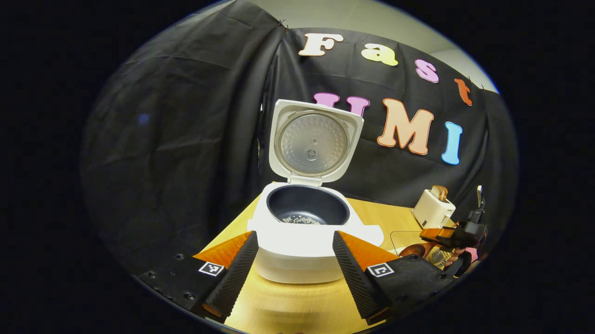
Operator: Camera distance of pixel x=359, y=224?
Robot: 269 mm.
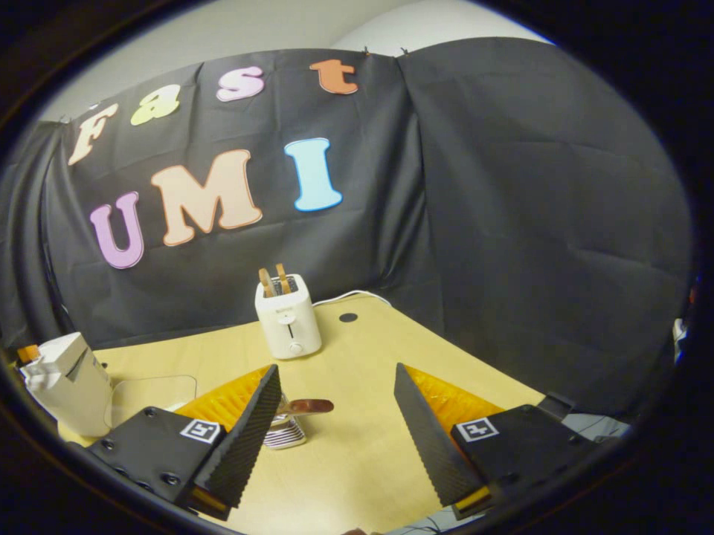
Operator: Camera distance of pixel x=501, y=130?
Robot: 585 mm.
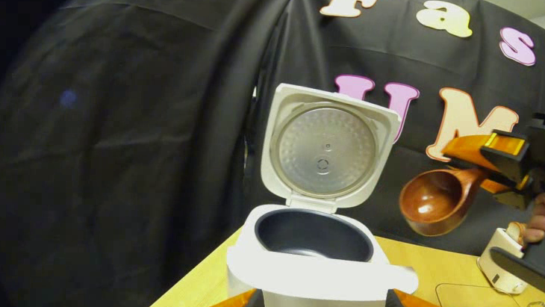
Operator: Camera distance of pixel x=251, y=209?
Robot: 889 mm.
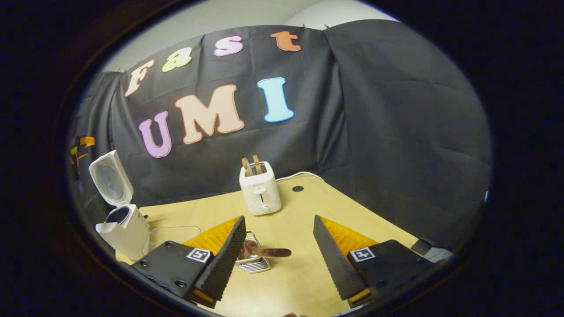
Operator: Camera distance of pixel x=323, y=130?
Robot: 868 mm.
